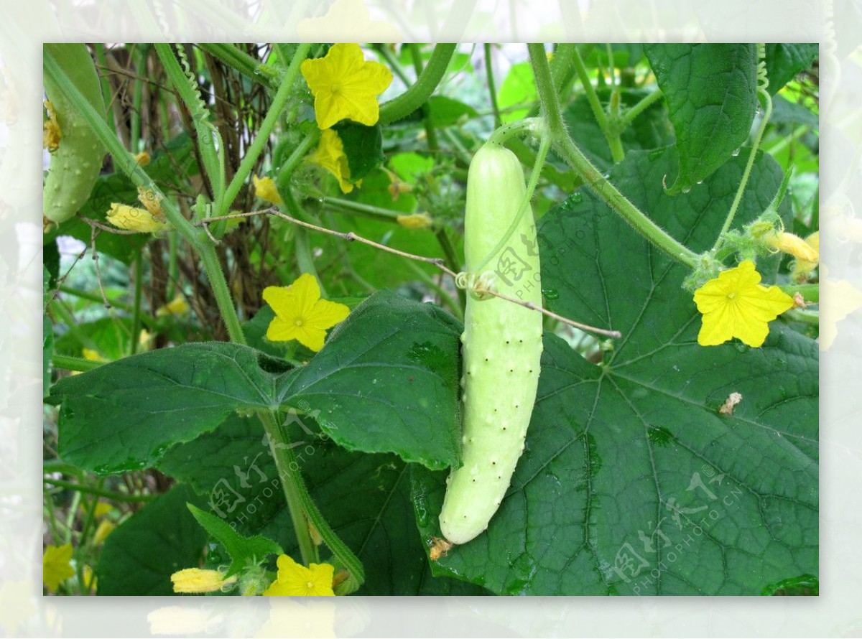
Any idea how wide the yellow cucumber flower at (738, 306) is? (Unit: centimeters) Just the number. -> 3.6
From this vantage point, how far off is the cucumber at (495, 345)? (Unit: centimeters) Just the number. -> 52.4
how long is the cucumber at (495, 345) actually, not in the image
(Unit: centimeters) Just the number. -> 16.5
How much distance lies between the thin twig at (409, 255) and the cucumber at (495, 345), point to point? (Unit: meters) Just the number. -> 0.055
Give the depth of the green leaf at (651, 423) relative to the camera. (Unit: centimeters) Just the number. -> 58.0
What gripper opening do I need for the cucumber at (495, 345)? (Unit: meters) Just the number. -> 0.033
